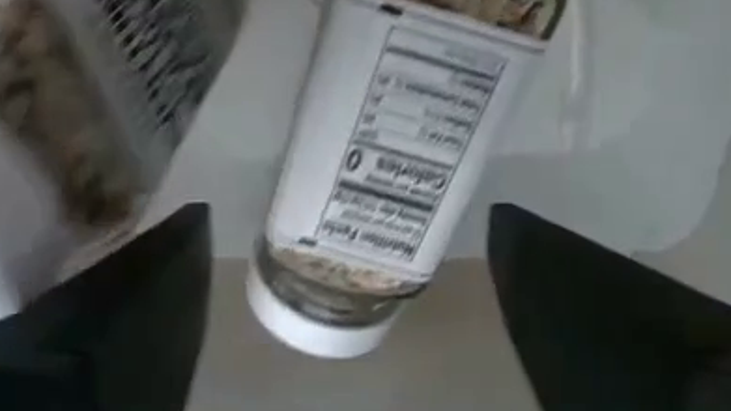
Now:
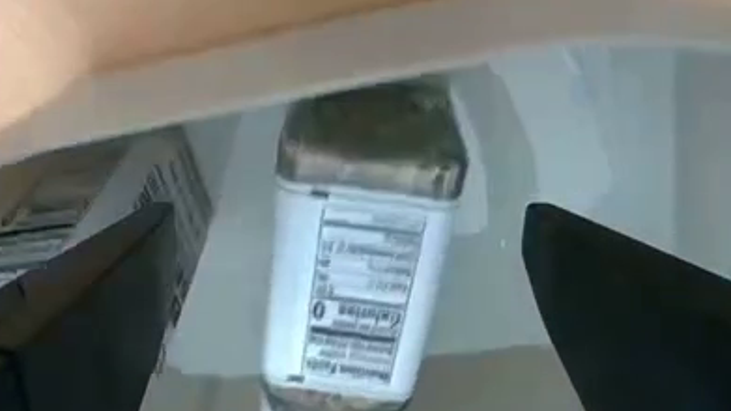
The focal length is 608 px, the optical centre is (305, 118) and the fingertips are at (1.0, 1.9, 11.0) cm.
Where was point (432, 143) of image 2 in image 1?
out of view
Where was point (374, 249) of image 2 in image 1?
[436, 90]
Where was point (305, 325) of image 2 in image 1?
[333, 177]
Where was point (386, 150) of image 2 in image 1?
out of view
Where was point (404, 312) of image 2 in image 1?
[451, 175]
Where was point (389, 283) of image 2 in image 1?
[444, 135]
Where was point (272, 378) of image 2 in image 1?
[277, 238]
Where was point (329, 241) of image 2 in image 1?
[387, 73]
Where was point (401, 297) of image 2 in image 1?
[452, 156]
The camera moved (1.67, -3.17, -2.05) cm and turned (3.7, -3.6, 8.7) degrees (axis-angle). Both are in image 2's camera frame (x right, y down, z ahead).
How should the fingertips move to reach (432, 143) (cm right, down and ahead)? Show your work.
In image 1: out of view, so can't triangulate
Depth ≈ 13.2 cm
Right of the camera = (x - centre x) · depth / focal length = (432 - 305) · 13.2 / 608 = 2.8 cm
Down from the camera = (y - centre y) · depth / focal length = (143 - 118) · 13.2 / 608 = 0.5 cm
Offset = (right, down, depth) - fingertips = (2.8, 0.5, 13.2) - (1.0, 1.9, 11.0) = (1.8, -1.4, 2.2) cm
Between the fingers? no
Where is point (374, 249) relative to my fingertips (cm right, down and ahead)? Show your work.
In image 1: (436, 90)
Lens distortion: small
With the camera's turn undone = (436, 90) rotated by (-3.7, 3.6, -8.7) degrees = (473, 106)
Disparity in y = 106 - 249 = -143 px
Pixels from centre = 106 - 118 = -12 px
Depth = (focal length · move down - pixels from centre · move ahead) / disparity = (608 · (-3.17) - (-12) · (-2.05)) / (-143) = (-1927.36 - 24.6) / (-143) = -1951.96 / (-143) = 13.7 cm
Right of the camera = (x - centre x) · depth / focal length = (374 - 305) · 13.7 / 608 = 1.6 cm
Down from the camera = (y - centre y) · depth / focal length = (249 - 118) · 13.7 / 608 = 3.0 cm
Offset = (right, down, depth) - fingertips = (1.6, 3.0, 13.7) - (1.0, 1.9, 11.0) = (0.6, 1.1, 2.7) cm
Between the fingers? no
